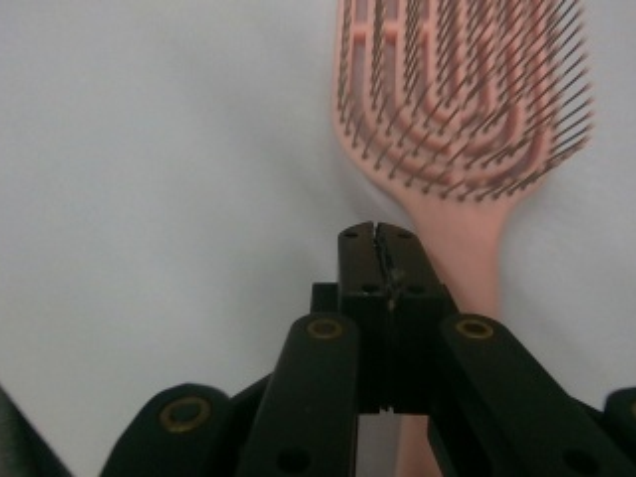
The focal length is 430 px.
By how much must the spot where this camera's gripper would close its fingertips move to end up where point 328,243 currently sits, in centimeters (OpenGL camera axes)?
(-0.9, 0.5, -1.9)

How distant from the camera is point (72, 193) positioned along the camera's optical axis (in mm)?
132

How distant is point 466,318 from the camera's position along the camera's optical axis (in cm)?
7.3

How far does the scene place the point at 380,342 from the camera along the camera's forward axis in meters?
0.075

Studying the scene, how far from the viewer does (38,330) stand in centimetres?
12.5

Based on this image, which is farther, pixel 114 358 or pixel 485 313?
pixel 114 358

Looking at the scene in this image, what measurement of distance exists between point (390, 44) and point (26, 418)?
0.498 feet

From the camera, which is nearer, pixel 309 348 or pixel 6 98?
pixel 309 348

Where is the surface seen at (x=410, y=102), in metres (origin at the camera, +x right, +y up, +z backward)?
(0.028, 0.041, -0.128)

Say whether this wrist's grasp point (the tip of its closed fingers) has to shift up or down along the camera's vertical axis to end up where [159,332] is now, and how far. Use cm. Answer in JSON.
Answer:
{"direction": "down", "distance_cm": 2.1}

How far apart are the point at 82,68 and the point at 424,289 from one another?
0.130m

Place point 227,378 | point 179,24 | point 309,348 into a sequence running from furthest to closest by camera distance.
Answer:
point 179,24 > point 227,378 > point 309,348

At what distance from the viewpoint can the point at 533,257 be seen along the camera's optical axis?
0.131 m

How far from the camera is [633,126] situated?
140 millimetres

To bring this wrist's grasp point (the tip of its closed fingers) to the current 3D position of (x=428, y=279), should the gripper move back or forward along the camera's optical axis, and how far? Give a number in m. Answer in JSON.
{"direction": "back", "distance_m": 0.033}

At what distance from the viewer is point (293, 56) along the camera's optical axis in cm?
14.2

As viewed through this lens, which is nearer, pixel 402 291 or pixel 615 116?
pixel 402 291

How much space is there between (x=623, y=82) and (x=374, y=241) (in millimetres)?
116

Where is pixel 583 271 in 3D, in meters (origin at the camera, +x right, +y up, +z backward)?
(0.082, -0.010, -0.130)

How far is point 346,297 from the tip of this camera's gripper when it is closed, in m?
0.036

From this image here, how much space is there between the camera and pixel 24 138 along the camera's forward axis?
135 millimetres

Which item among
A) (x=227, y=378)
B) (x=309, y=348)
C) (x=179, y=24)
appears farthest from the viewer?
(x=179, y=24)

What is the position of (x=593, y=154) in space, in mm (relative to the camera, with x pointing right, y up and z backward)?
(90, 28, -137)

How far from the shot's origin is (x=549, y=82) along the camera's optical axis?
0.133 meters

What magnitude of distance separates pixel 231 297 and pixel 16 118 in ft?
0.289

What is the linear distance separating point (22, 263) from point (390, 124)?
0.378ft

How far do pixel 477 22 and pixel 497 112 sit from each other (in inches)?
1.26
